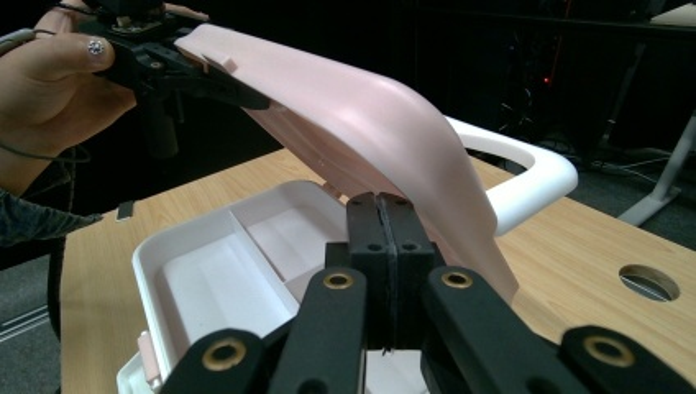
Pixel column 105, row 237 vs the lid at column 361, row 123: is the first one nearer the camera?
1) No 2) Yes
1)
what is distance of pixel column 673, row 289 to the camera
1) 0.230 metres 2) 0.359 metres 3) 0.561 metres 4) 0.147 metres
2)
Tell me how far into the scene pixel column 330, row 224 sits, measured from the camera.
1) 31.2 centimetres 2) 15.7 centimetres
1)
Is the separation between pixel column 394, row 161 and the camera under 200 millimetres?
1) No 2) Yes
2)
